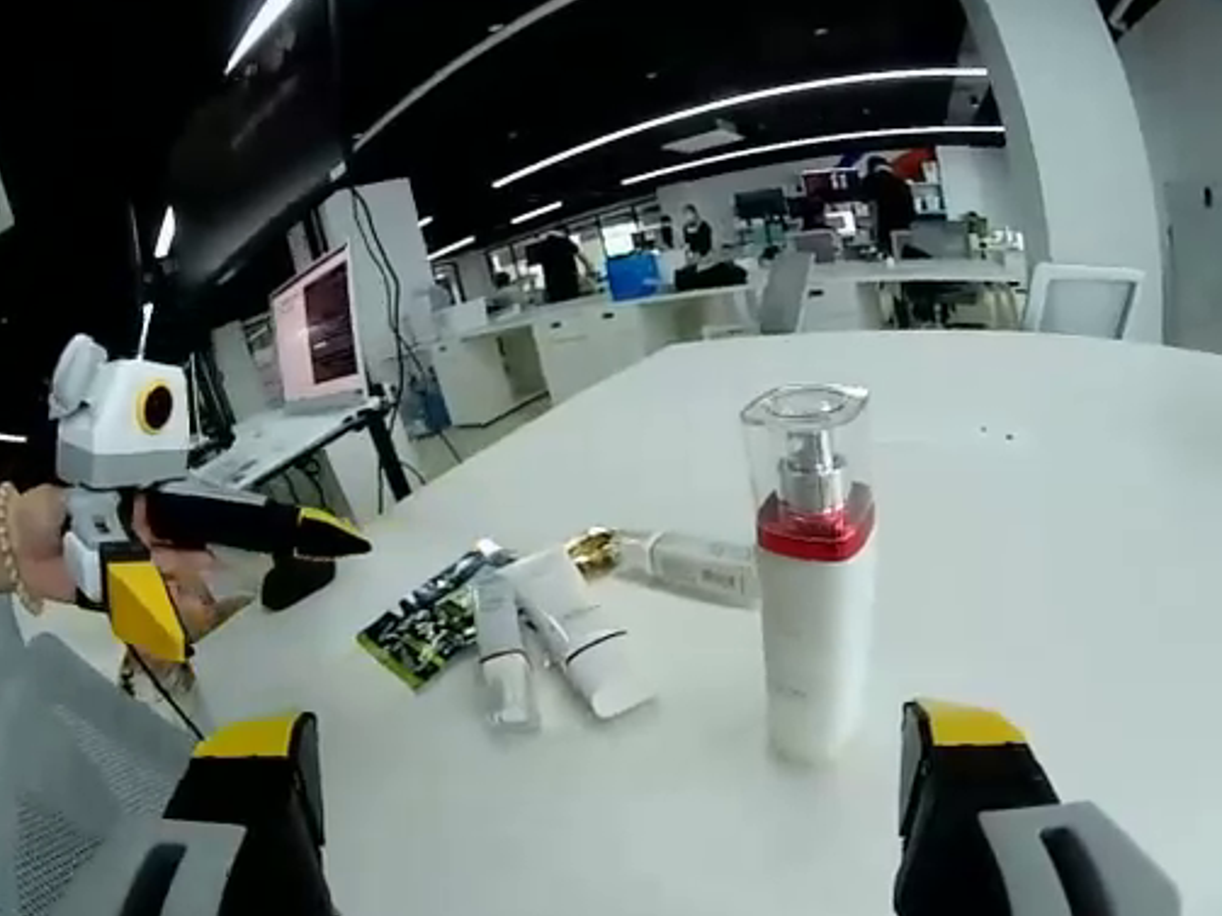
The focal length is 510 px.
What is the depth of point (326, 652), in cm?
37.8
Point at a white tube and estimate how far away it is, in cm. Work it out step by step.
Pixel: (586, 647)
Edge pixels: (551, 651), (604, 616)
Span in pixels = sqrt((604 - 551)**2 + (651 - 616)**2) = 64 px
Physical span ~ 3.8 cm
Distance from the camera = focal length * physical span / span in pixels = 510 * 3.8 / 64 = 30.3 cm
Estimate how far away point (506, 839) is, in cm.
20.3
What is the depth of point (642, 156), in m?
5.109
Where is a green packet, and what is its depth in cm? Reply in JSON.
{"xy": [414, 640], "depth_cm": 36.9}
